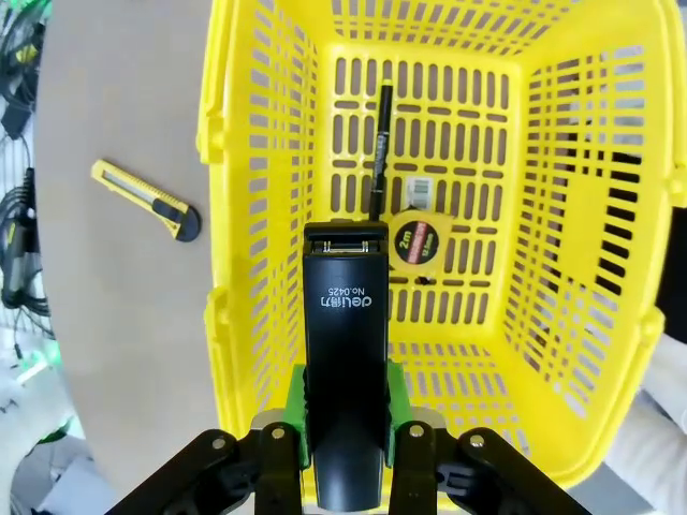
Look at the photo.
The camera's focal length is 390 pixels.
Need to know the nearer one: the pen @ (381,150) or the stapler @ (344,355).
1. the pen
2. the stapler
2
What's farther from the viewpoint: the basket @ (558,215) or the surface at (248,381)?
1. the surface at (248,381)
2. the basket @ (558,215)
2
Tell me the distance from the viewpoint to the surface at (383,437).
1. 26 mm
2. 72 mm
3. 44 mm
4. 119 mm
4
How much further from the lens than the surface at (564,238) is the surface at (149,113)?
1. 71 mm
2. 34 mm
1
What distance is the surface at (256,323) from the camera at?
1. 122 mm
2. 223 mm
2
